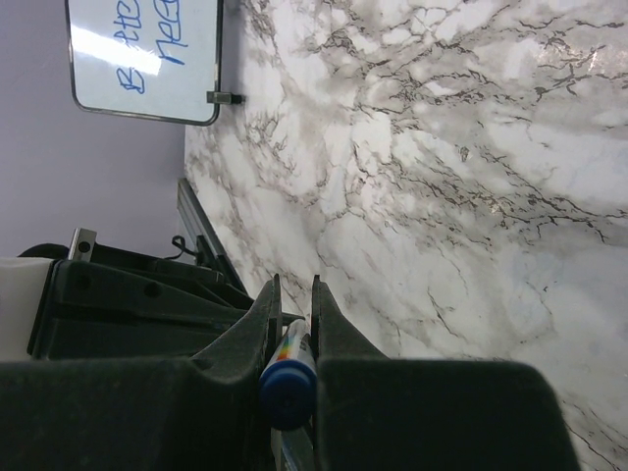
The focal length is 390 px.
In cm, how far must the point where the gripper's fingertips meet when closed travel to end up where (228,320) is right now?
7.5

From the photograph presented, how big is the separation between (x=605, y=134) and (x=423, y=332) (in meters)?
0.134

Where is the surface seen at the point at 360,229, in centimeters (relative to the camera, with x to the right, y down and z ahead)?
(3.1, -0.6, 26.9)

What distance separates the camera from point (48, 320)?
182 mm

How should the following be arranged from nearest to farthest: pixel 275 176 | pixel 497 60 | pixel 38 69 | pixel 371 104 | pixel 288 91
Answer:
pixel 497 60
pixel 371 104
pixel 288 91
pixel 275 176
pixel 38 69

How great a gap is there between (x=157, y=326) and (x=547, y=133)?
0.660 feet

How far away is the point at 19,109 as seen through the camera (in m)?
0.613

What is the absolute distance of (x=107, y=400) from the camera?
32mm

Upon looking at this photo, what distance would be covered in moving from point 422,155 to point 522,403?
0.195m

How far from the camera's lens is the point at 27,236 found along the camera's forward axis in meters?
0.721

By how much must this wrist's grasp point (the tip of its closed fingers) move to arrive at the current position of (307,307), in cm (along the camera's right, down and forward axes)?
(0.4, 0.0, -4.1)

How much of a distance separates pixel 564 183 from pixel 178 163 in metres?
0.746

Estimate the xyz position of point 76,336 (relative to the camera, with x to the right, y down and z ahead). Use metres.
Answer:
(-0.116, 0.047, 0.184)

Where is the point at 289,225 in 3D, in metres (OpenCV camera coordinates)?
(-0.025, -0.012, 0.367)

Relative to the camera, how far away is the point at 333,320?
9.8 centimetres

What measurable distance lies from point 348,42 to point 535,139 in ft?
0.507

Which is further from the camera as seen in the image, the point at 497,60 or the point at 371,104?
the point at 371,104

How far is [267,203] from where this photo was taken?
0.408 m

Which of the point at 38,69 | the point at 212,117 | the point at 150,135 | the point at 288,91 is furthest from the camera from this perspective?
the point at 150,135

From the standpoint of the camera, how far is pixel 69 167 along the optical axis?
69.1 centimetres

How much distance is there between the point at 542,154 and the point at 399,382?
0.157m

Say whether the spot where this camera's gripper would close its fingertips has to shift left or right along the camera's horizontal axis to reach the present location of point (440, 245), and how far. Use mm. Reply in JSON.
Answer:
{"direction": "right", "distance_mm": 73}

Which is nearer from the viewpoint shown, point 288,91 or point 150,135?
point 288,91

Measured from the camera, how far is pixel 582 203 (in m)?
0.145

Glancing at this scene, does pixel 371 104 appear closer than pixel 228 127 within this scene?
Yes

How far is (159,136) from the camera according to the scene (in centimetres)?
73.5

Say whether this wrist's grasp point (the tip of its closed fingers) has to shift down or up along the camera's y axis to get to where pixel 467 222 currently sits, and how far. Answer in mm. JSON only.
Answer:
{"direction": "up", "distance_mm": 27}
